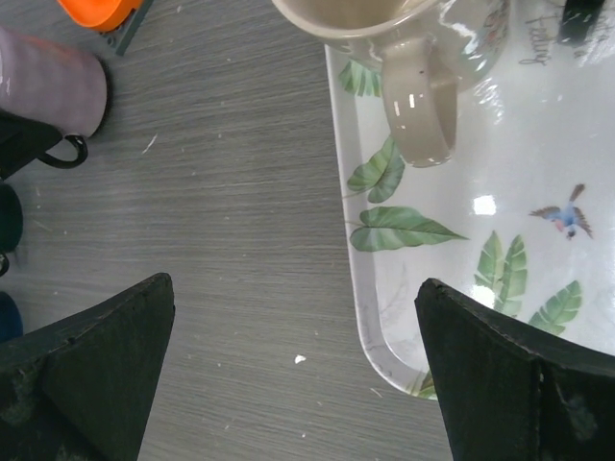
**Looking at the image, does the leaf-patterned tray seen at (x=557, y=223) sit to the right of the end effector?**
Yes

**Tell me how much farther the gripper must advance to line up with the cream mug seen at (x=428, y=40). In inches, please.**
Looks like 2.8 inches.

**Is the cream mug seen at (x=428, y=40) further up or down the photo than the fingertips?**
The cream mug seen at (x=428, y=40) is further up in the photo.

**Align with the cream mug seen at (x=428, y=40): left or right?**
The answer is right.

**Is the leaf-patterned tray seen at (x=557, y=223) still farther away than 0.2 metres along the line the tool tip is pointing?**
No

